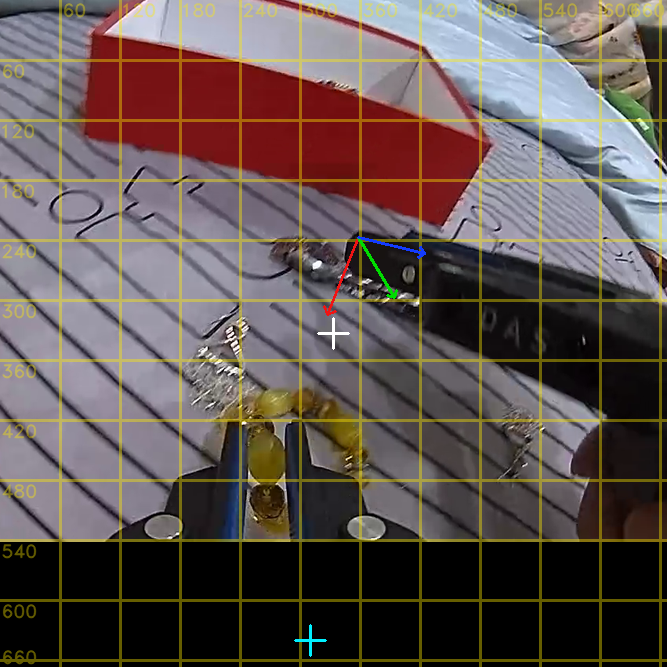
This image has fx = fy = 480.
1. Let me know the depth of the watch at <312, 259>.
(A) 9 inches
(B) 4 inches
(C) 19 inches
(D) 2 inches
A
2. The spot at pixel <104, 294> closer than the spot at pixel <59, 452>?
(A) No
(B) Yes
A
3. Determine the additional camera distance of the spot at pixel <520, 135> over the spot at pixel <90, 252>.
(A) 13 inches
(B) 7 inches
A
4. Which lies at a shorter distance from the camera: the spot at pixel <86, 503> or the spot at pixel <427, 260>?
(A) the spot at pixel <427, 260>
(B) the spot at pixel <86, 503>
B
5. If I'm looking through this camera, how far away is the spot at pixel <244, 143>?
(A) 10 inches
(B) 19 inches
A
